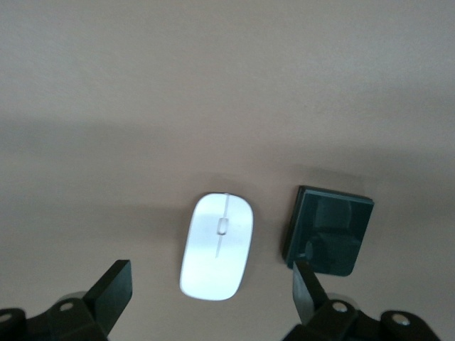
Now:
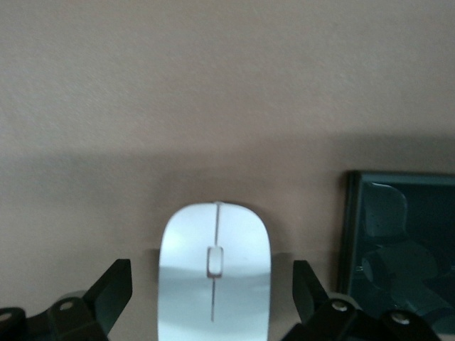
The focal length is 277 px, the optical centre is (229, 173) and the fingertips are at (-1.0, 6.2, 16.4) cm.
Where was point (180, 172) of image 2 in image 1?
[207, 173]
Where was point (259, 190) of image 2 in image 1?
[250, 189]
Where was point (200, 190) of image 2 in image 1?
[217, 184]
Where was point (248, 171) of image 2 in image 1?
[245, 178]
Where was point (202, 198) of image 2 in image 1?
[217, 189]
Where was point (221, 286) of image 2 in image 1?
[224, 240]
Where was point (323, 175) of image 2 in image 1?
[285, 186]
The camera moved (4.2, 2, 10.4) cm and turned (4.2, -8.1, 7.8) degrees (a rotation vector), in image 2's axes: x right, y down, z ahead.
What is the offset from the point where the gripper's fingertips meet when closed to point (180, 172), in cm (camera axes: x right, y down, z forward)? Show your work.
Same point in image 1: (207, 173)
Lens distortion: small
Corrected for the turn = (207, 173) rotated by (-4.2, 8.1, -7.8) degrees = (248, 194)
Parallax in x = 248 - 180 = 68 px
Pixels from centre = 248 - 229 = 19 px
Depth = (focal length * move right - pixels from centre * move ahead) / parallax = (277 * 4.2 - 19 * 10.4) / 68 = (1163.4 - 197.6) / 68 = 965.8 / 68 = 14.2 cm
Right of the camera = (x - centre x) * depth / focal length = (180 - 229) * 14.2 / 277 = -2.5 cm
Down from the camera = (y - centre y) * depth / focal length = (172 - 173) * 14.2 / 277 = -0.1 cm
From the fingertips = (right, down, depth) - fingertips = (-2.5, -0.1, 14.2) - (-1.0, 6.2, 16.4) = (-1.5, -6.3, -2.2) cm
Between the fingers? no
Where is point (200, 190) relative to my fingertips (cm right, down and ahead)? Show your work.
Same point in image 1: (217, 184)
Lens distortion: small
Corrected for the turn = (217, 184) rotated by (-4.2, 8.1, -7.8) degrees = (259, 203)
Parallax in x = 259 - 200 = 59 px
Pixels from centre = 259 - 229 = 30 px
Depth = (focal length * move right - pixels from centre * move ahead) / parallax = (277 * 4.2 - 30 * 10.4) / 59 = (1163.4 - 312) / 59 = 851.4 / 59 = 14.4 cm
Right of the camera = (x - centre x) * depth / focal length = (200 - 229) * 14.4 / 277 = -1.5 cm
Down from the camera = (y - centre y) * depth / focal length = (190 - 173) * 14.4 / 277 = 0.9 cm
From the fingertips = (right, down, depth) - fingertips = (-1.5, 0.9, 14.4) - (-1.0, 6.2, 16.4) = (-0.5, -5.3, -2.0) cm
Between the fingers? no
